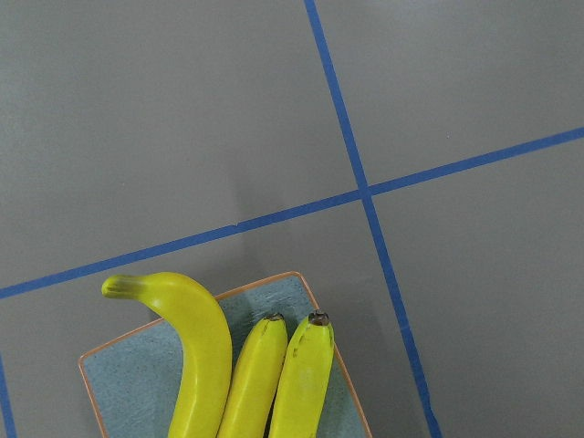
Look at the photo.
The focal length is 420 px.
The estimated depth of the spot at pixel x=563, y=30 from the camera is 43 centimetres.
Measured from the camera, the spot at pixel x=420, y=214 is 42 centimetres away.
Along the camera's viewing axis, the spot at pixel x=363, y=345 is 41 centimetres out.
In the real scene, the spot at pixel x=363, y=345 and the spot at pixel x=563, y=30 are separated by 38 centimetres, point to point.
The real-world distance between the spot at pixel x=420, y=214 and the spot at pixel x=112, y=23 is approximately 38 centimetres.
The vector from the spot at pixel x=574, y=302 to the spot at pixel x=483, y=418 has a length of 14 centimetres.
Looking through the camera, the spot at pixel x=574, y=302 is about 41 centimetres away.
